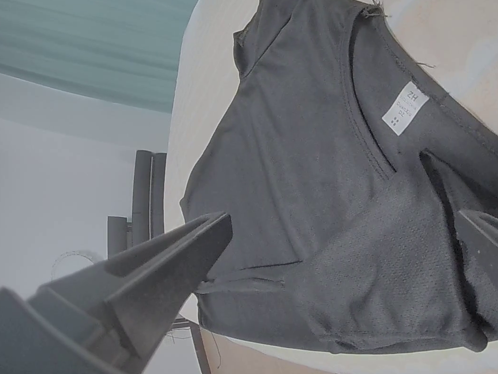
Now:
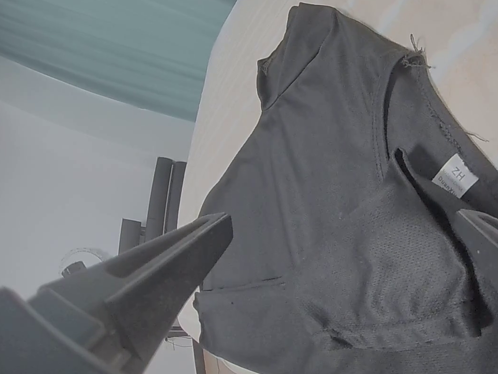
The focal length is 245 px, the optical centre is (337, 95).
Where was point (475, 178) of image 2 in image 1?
[426, 98]
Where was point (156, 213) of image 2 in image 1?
[141, 207]
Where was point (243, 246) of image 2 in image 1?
[231, 210]
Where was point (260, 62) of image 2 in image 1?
[236, 34]
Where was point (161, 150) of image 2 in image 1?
[139, 144]
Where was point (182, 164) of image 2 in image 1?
[162, 155]
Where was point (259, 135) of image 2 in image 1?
[238, 103]
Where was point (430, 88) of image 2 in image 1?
[387, 33]
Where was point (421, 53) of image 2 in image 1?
[379, 6]
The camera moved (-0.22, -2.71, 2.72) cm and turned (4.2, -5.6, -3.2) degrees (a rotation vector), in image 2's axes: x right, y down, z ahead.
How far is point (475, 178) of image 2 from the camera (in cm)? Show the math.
Same point in image 1: (426, 98)
Lens distortion: too large to triangulate
Depth by eye ~ 11.4 cm
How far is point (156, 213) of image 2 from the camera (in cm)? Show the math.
Same point in image 1: (141, 207)
Lens distortion: too large to triangulate
Depth by eye ~ 164.7 cm
